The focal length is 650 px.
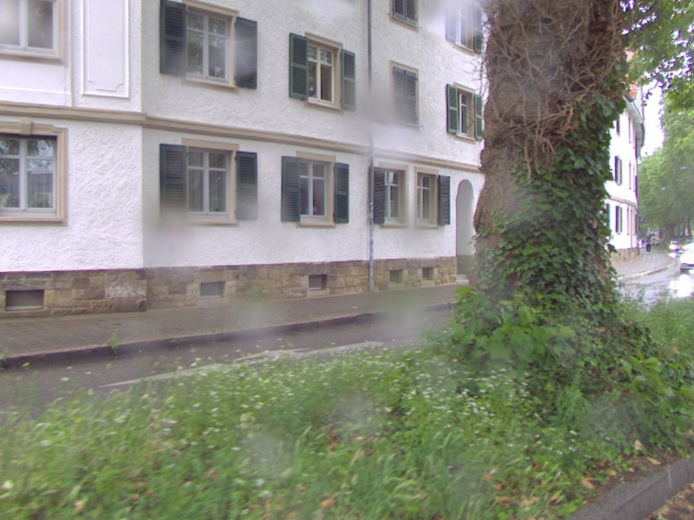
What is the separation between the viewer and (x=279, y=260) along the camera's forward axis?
15574 millimetres

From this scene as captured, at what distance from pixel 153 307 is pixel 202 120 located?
159 inches

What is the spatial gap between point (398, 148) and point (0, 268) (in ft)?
38.2

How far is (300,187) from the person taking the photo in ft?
56.0

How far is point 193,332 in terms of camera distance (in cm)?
1029

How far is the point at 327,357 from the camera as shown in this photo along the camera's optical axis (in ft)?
55.6

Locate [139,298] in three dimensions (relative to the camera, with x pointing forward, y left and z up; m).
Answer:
(12.58, 4.11, -0.75)

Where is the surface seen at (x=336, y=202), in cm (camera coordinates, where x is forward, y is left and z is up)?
(1719, 30, 145)

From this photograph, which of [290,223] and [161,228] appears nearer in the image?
[161,228]

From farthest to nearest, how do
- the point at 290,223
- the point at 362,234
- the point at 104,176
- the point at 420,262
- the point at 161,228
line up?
the point at 420,262 > the point at 362,234 > the point at 290,223 > the point at 161,228 > the point at 104,176

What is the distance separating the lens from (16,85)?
36.7 feet

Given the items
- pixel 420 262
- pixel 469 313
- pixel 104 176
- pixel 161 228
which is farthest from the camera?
pixel 420 262

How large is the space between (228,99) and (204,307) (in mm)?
4556

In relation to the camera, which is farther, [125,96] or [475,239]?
[125,96]

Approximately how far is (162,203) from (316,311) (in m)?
3.84

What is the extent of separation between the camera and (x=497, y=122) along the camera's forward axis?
557 cm

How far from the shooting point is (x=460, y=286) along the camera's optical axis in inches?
202

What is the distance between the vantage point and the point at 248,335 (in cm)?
1104

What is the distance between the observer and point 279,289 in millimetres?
15548

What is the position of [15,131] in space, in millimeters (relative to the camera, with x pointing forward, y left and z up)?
(11304, 6116, 2300)

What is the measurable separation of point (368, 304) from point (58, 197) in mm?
6811

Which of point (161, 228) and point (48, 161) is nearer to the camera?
point (48, 161)

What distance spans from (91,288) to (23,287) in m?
1.25
